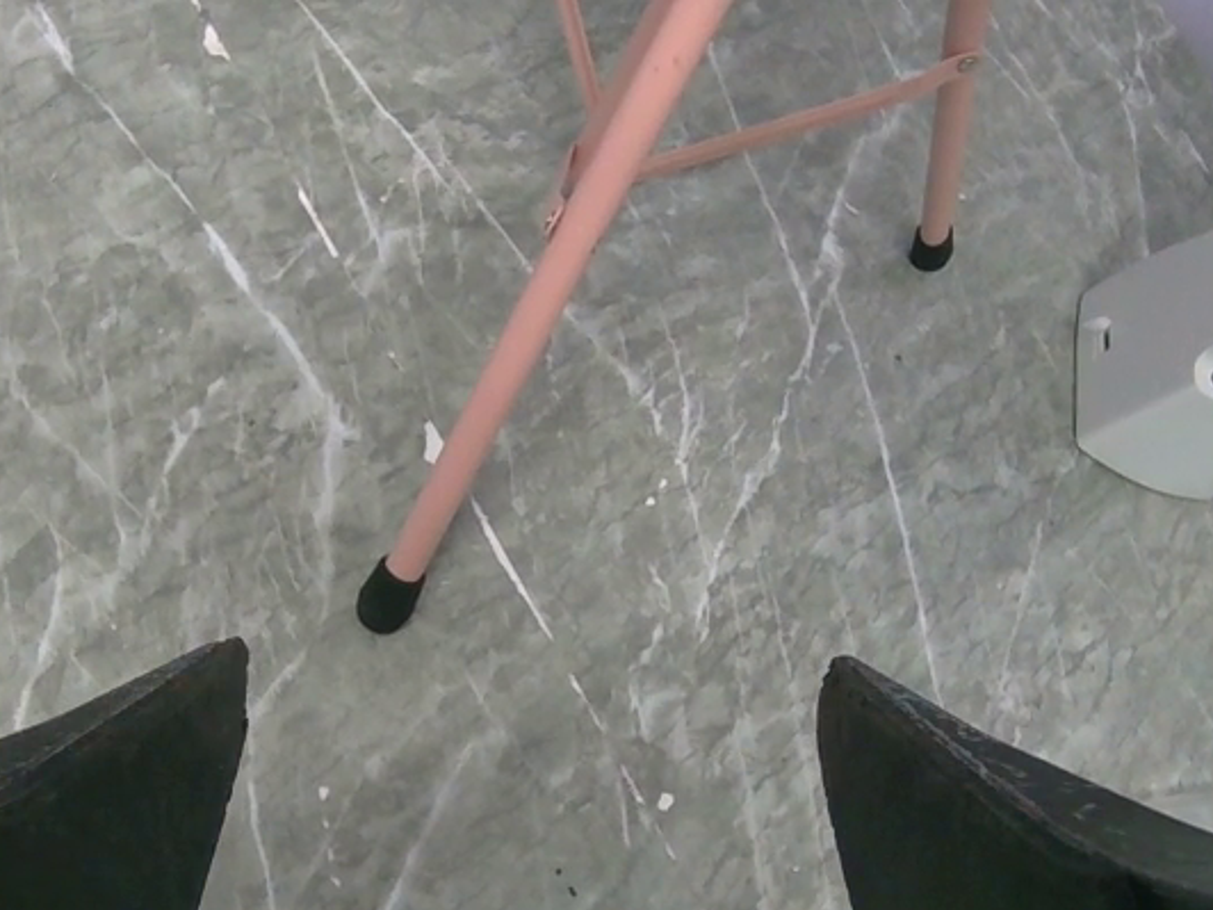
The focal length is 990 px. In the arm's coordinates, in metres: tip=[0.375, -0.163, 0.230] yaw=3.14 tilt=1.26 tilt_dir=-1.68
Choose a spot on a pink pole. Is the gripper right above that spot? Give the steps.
Pink pole: at (655, 78)
Where the gripper would land: (353, 808)
Gap right in the picture ≈ 0.039 m
Gap up in the picture ≈ 0.163 m
Picture right, in the arm's axes = (cos(yaw), sin(yaw)) = (cos(3.14), sin(3.14)) = (-1.000, 0.002)
Picture up, in the arm's axes = (-sin(yaw), cos(yaw)) = (-0.002, -1.000)
Move = gap right × picture right + gap up × picture up = 0.039 × (-1.000, 0.002) + 0.163 × (-0.002, -1.000) = (-0.039, -0.163) m
Goal = tip + move = (0.375, -0.163) + (-0.039, -0.163) = (0.336, -0.326) m
Length of the move = √((-0.039)² + (-0.163)²) = 0.168 m
Lined up (within 0.02 m)? 0.168 ≥ 0.02, so no
